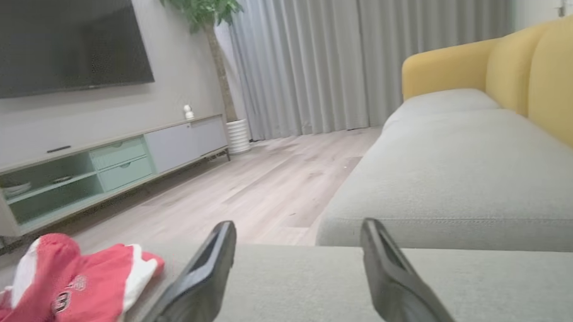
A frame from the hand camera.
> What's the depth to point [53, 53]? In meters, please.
About 2.19 meters from the camera.
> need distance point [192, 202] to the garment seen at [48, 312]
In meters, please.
approx 1.82 meters
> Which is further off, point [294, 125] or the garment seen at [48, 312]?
Farther: point [294, 125]
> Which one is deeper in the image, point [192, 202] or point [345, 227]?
Point [192, 202] is further.
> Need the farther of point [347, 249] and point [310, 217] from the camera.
Point [310, 217] sits farther back.
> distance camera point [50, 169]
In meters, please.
Estimated at 1.92 meters.
